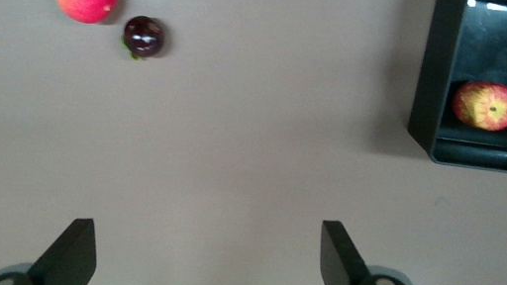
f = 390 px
Move the end effector until it points at the box near column 442, row 81 — how far in each direction, sideways and vertical? (Unit: inches) Round it. Tell me briefly.
Answer: I'd say 11 inches right and 2 inches up.
Give the along-axis distance from the fingertip plane to the box near column 442, row 81. (Unit: inches) Round it. Tell me briefly.
Answer: Looks like 13 inches.
